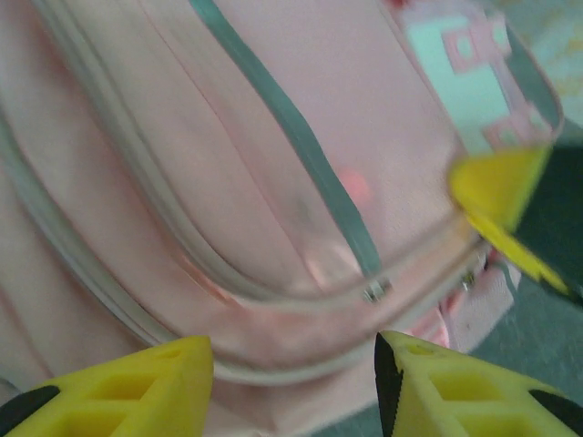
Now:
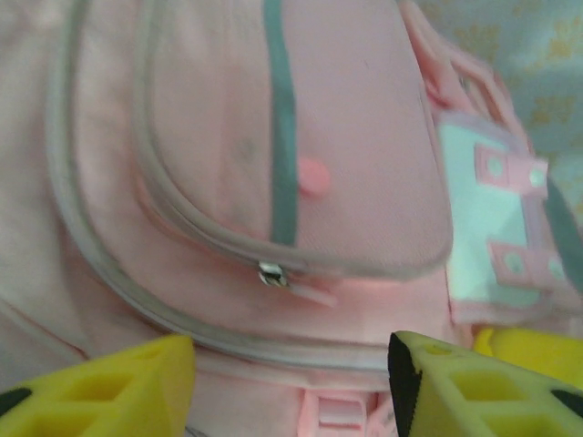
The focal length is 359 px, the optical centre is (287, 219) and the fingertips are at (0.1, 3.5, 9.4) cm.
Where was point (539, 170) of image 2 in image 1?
[499, 27]
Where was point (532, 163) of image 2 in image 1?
[492, 22]
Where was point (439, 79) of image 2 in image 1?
out of view
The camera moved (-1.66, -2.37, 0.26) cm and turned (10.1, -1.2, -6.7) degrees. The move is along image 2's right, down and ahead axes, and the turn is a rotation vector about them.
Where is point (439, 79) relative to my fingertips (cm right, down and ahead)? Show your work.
Match in image 1: out of view, so can't triangulate
Estimated depth ≈ 23.5 cm
Right of the camera ≈ 10.1 cm
Down from the camera ≈ -9.2 cm
From the fingertips = (right, down, depth) - fingertips = (10.1, -9.2, 23.5) - (0.1, 3.5, 9.4) = (10.0, -12.7, 14.1) cm
Between the fingers? no
